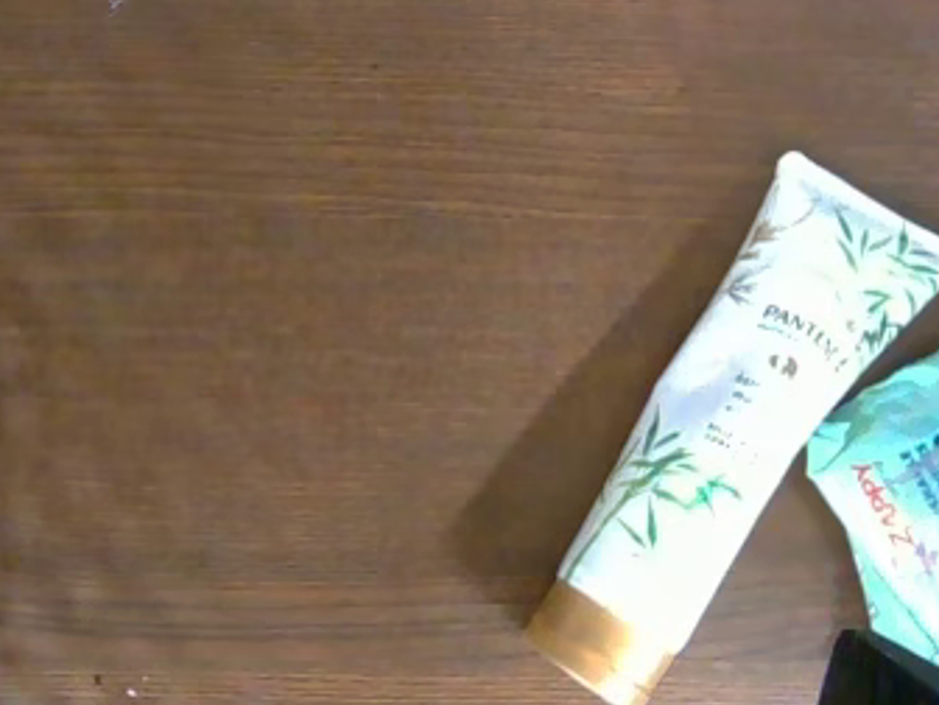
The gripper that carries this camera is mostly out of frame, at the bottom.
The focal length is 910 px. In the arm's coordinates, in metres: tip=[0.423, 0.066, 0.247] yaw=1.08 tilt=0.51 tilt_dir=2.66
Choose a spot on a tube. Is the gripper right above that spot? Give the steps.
Tube: pixel (839, 269)
Where the gripper would land: (381, 488)
Offset right in the image ≈ 0.166 m
Offset up in the image ≈ 0.083 m
Image right, in the arm's axes = (cos(yaw), sin(yaw)) = (cos(1.08), sin(1.08)) = (0.471, 0.882)
Image up, in the arm's axes = (-sin(yaw), cos(yaw)) = (-0.882, 0.471)
Move = offset right × image right + offset up × image up = 0.166 × (0.471, 0.882) + 0.083 × (-0.882, 0.471) = (0.005, 0.186) m
Target = tip + move = (0.423, 0.066) + (0.005, 0.186) = (0.428, 0.252) m
Distance to move = √(0.005² + 0.186²) = 0.186 m
Lined up (within 0.02 m)? 0.186 ≥ 0.02, so no
